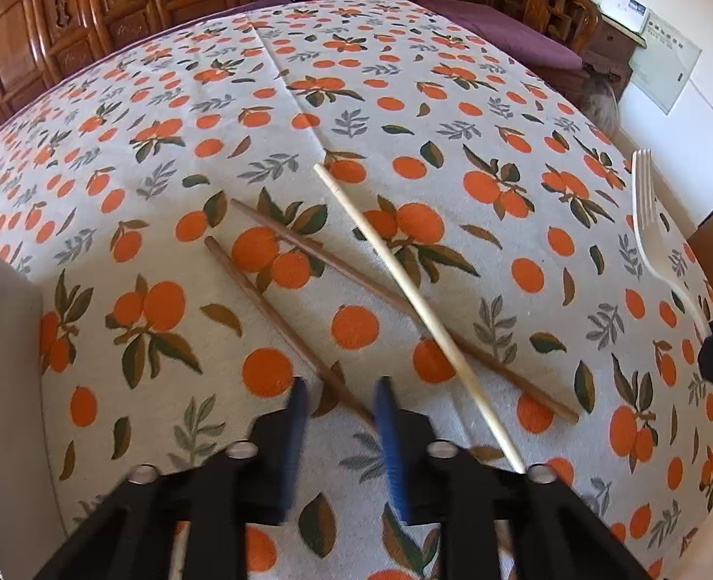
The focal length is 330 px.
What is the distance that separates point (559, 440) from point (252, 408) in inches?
5.37

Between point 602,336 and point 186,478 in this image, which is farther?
point 602,336

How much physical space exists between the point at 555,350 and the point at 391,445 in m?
0.105

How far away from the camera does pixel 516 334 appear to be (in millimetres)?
144

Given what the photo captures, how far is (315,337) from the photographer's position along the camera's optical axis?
0.139 meters

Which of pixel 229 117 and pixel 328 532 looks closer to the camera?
pixel 328 532

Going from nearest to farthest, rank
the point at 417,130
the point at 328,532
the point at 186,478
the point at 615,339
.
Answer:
1. the point at 186,478
2. the point at 328,532
3. the point at 615,339
4. the point at 417,130

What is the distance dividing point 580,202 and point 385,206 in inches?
5.77

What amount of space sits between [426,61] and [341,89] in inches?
4.55

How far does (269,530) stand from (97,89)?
50.3 cm

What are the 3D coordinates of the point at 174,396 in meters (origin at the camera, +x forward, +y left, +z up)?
(0.122, 0.078, -0.045)

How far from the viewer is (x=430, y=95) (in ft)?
0.781

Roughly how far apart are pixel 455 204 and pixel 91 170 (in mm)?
272

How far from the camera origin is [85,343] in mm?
129

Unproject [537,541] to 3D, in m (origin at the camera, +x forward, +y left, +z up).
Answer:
(0.046, -0.038, -0.051)

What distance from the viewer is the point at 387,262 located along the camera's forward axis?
0.152m

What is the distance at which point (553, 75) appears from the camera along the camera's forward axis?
0.694 m

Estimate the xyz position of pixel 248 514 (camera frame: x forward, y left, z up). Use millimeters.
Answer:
(60, 24, -51)

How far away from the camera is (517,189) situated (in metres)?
0.189

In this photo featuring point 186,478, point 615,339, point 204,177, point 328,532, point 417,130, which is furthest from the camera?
point 417,130

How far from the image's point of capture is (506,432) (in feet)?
0.393

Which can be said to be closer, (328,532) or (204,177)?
(328,532)

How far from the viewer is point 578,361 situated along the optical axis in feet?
0.453
